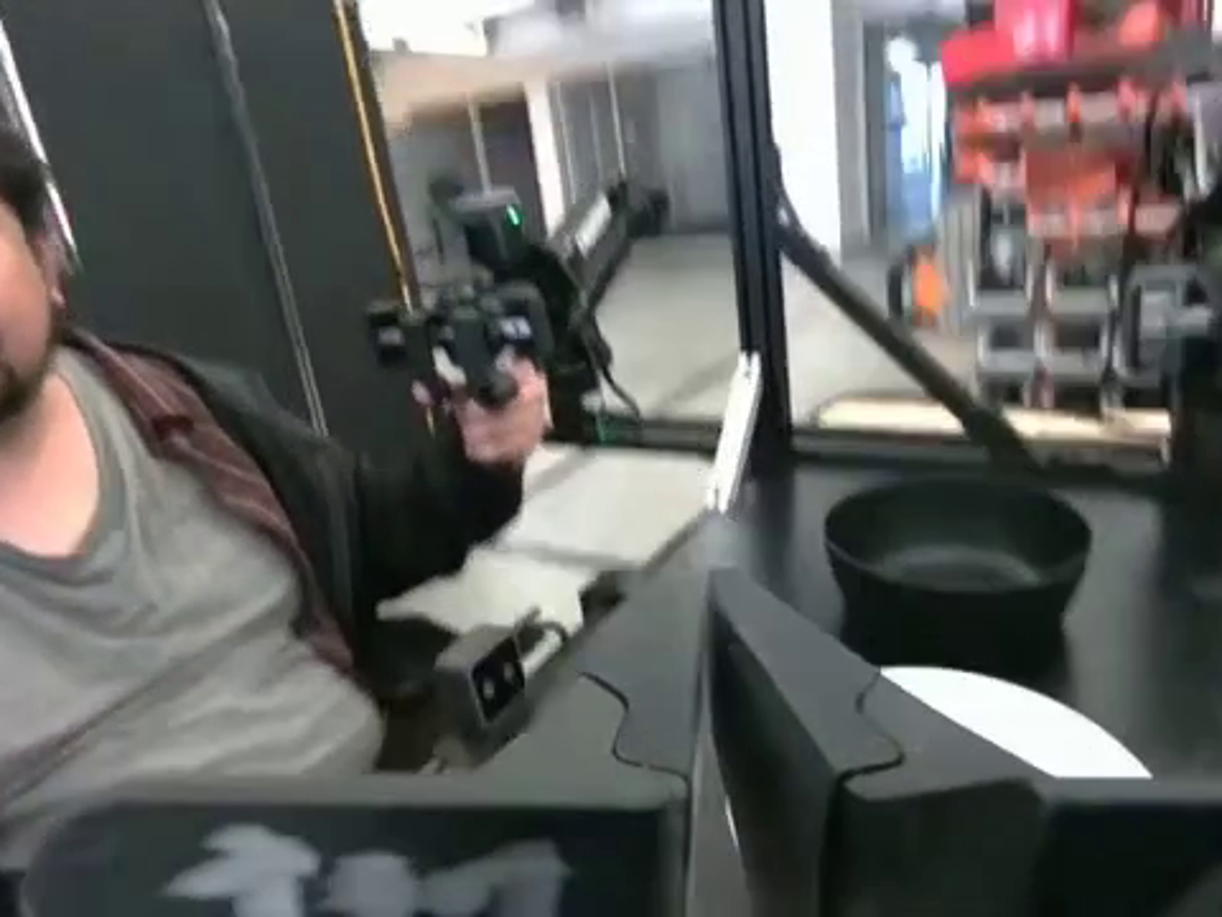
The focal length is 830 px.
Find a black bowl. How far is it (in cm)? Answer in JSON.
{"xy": [958, 561], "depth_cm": 57.4}
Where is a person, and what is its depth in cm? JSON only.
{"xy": [82, 587], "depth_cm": 50.8}
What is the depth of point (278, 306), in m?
2.207
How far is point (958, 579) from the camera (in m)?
0.551
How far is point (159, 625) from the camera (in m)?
0.532
